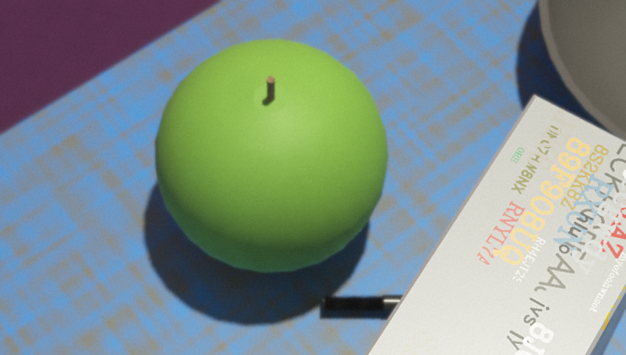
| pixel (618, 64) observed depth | 53.1 cm |
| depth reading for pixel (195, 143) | 44.4 cm |
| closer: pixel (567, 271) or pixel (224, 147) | Pixel (567, 271) |
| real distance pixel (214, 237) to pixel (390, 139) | 9.3 cm |
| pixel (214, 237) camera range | 45.2 cm |
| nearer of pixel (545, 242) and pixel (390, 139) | Pixel (545, 242) |
